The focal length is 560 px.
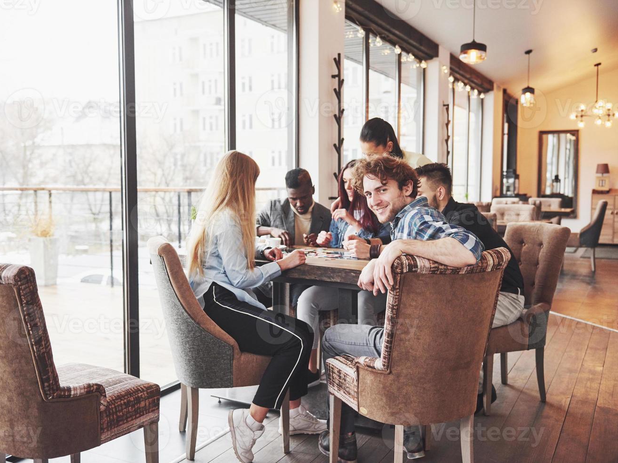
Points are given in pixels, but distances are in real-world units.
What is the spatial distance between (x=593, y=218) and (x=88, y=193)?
7.16 meters

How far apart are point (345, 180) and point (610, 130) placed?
10.5 meters

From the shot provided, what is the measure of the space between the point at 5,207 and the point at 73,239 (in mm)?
573

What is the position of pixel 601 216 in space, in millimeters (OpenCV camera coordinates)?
(4109, -209, 7804)

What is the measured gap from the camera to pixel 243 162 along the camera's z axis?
7.96ft

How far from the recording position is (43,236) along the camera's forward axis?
116 inches

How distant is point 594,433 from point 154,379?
7.77 ft

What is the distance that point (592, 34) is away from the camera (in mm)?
8226

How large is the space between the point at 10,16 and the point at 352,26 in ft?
12.3

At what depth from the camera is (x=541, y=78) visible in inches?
428

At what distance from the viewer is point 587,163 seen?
11.9m

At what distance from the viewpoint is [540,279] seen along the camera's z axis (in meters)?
3.10

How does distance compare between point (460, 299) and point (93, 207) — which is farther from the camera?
point (93, 207)

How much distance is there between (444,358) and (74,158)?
224cm

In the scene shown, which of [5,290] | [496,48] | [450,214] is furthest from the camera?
[496,48]

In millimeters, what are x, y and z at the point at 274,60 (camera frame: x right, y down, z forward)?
(-284, -1411, 4574)

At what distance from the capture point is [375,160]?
2.06m

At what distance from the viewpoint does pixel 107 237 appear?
126 inches

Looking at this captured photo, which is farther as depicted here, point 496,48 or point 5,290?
point 496,48

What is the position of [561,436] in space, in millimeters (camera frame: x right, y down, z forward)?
(1195, 970, 2625)

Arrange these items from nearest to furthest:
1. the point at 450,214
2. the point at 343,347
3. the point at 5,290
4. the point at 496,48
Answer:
the point at 5,290
the point at 343,347
the point at 450,214
the point at 496,48

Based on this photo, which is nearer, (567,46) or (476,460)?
(476,460)

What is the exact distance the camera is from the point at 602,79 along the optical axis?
38.4ft
